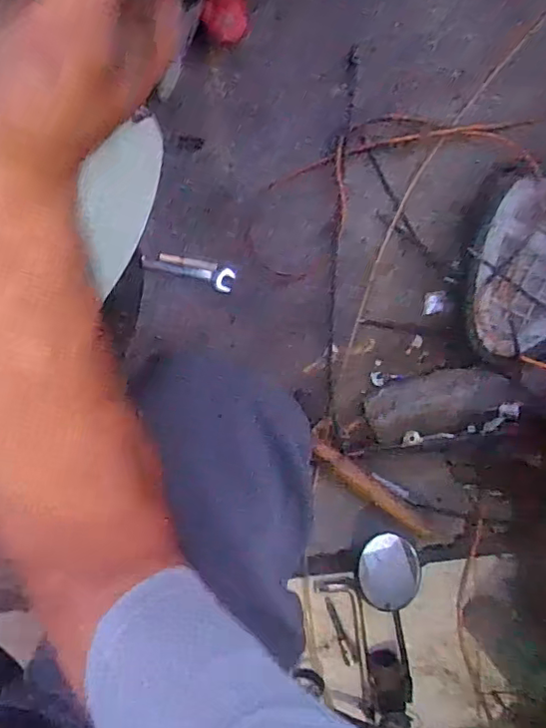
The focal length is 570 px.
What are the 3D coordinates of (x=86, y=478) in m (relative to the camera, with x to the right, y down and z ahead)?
(-0.095, 0.058, 0.288)

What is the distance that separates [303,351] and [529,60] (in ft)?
1.722

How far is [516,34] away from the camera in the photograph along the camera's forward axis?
79.2cm

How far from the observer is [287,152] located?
2.660 feet

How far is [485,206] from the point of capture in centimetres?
83.4

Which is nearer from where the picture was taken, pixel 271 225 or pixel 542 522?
pixel 542 522

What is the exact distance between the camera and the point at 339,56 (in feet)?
2.642

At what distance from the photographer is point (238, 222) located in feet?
2.717

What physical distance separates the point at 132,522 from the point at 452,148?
769 millimetres

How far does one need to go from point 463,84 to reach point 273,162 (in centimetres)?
29.5

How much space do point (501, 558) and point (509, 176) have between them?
549 millimetres

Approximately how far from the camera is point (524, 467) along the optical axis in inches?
33.10

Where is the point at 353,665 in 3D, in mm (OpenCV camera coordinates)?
(118, 442, 825)

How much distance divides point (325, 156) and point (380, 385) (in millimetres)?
343

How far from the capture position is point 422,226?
2.819ft

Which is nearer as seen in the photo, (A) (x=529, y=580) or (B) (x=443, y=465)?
(A) (x=529, y=580)

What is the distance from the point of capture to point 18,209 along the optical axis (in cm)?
21.4

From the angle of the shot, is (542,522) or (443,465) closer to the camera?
(542,522)

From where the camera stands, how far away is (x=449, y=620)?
84.4cm

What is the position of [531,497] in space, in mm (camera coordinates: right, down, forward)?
(359, 185, 787)

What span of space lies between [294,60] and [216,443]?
1.816 feet
